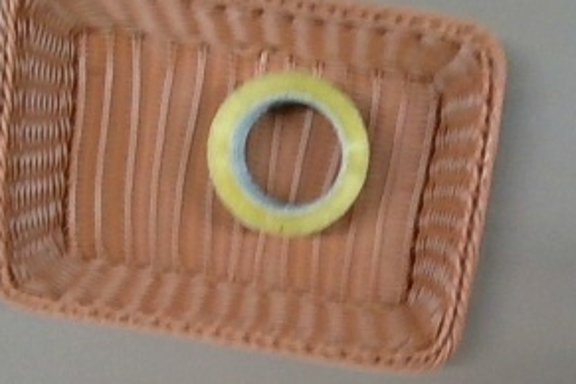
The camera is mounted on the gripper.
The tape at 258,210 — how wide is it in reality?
0.111 meters
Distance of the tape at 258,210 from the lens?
0.539 meters
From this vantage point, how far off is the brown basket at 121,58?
0.574 meters
